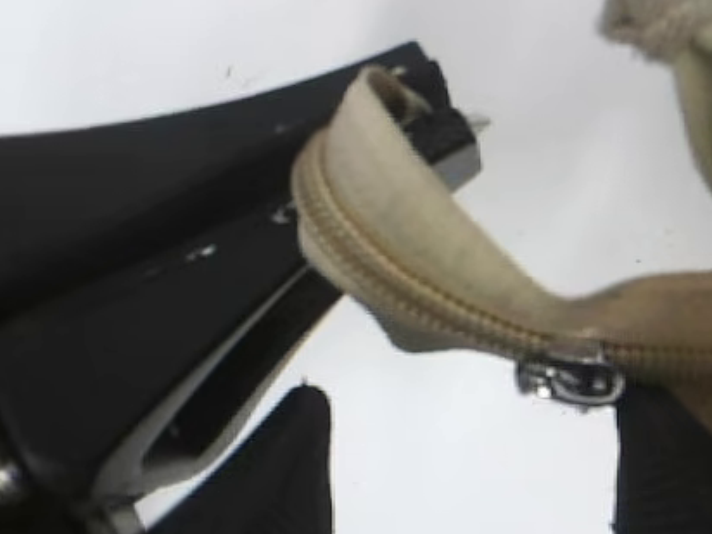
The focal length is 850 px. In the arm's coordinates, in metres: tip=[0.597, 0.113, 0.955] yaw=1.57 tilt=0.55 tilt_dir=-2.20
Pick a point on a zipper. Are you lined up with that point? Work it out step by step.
Zipper: at (445, 294)
Where the gripper would land: (702, 292)
Gap right in the picture ≈ 0.003 m
Gap up in the picture ≈ 0.025 m
Picture right, in the arm's axes = (cos(yaw), sin(yaw)) = (cos(1.57), sin(1.57)) = (0.001, 1.000)
Picture up, in the arm's axes = (-sin(yaw), cos(yaw)) = (-1.000, 0.001)
Move = gap right · picture right + gap up · picture up = 0.003 · (0.001, 1.000) + 0.025 · (-1.000, 0.001) = (-0.025, 0.003) m
Target = tip + move = (0.597, 0.113) + (-0.025, 0.003) = (0.572, 0.116) m
Length of the move = √((-0.025)² + 0.003²) = 0.025 m
Lined up (within 0.02 m)? 0.025 ≥ 0.02, so no
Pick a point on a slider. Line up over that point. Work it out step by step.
Slider: at (571, 379)
Where the gripper would land: (702, 292)
Gap right in the picture ≈ 0.017 m (measured in the arm's xy plane; from this camera angle, the point appears left of the landing spot)
Gap up in the picture ≈ 0.014 m (measured in the arm's xy plane; from this camera angle, the point appears below the landing spot)
Picture right, in the arm's axes = (cos(yaw), sin(yaw)) = (cos(1.57), sin(1.57)) = (0.001, 1.000)
Picture up, in the arm's axes = (-sin(yaw), cos(yaw)) = (-1.000, 0.001)
Move = gap right · picture right + gap up · picture up = 0.017 · (0.001, 1.000) + 0.014 · (-1.000, 0.001) = (-0.014, 0.017) m
Target = tip + move = (0.597, 0.113) + (-0.014, 0.017) = (0.583, 0.130) m
Length of the move = √((-0.014)² + 0.017²) = 0.022 m
Lined up already (within 0.02 m)? 0.022 ≥ 0.02, so no
